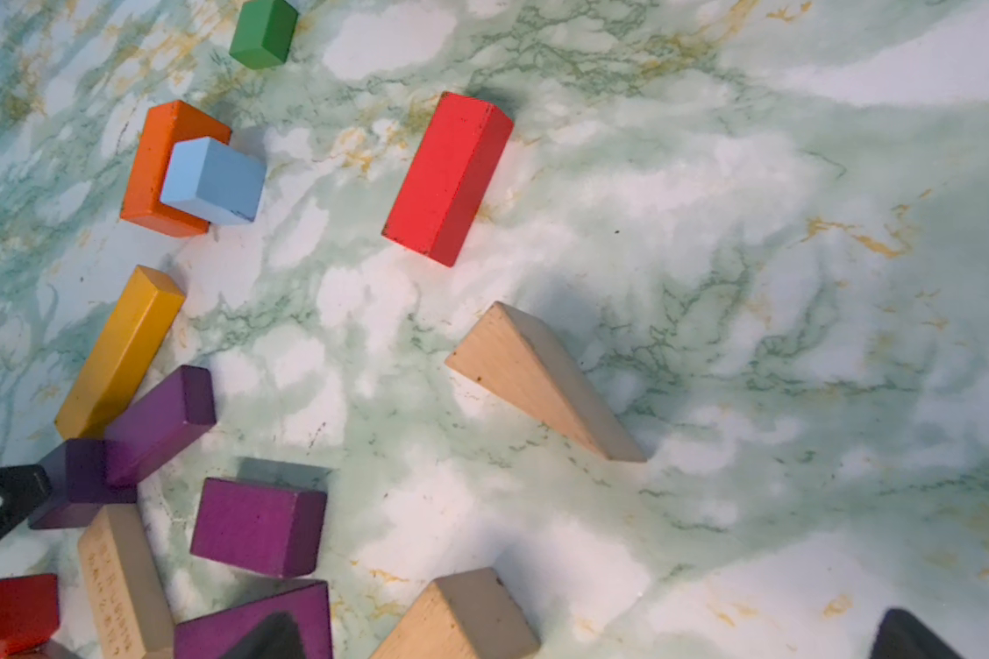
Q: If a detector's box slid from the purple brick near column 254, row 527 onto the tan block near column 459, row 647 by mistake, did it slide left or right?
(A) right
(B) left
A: A
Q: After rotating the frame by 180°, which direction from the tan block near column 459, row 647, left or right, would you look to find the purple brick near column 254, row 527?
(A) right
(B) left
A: A
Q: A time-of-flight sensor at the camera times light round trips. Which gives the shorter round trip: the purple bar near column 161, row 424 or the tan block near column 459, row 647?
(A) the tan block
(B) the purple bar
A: A
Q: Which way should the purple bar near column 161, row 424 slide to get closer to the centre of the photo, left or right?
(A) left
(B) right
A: B
